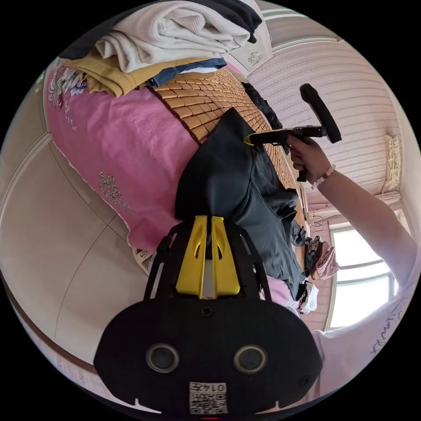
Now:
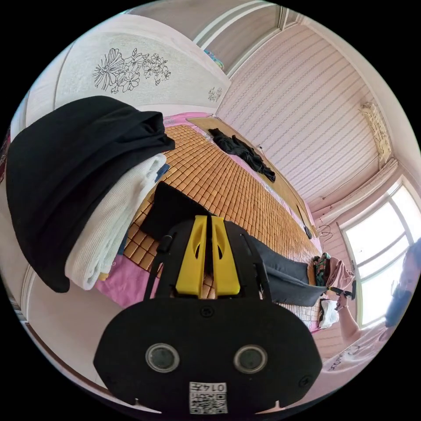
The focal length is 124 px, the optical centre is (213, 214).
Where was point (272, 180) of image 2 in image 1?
[286, 152]
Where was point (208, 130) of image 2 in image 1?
[241, 82]
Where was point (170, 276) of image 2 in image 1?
on the gripper
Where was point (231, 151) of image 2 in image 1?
[260, 106]
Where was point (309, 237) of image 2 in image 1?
[304, 219]
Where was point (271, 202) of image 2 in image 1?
[285, 167]
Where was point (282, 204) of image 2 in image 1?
[291, 175]
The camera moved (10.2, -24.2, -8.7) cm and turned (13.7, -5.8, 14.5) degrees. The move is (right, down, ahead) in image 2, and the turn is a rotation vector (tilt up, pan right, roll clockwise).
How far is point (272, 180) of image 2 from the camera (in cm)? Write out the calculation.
Match in image 1: (286, 152)
Lens distortion: too large to triangulate
Estimated depth ≈ 140.1 cm
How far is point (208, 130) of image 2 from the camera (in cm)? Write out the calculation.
Match in image 1: (241, 82)
Lens distortion: too large to triangulate
Estimated depth ≈ 114.6 cm
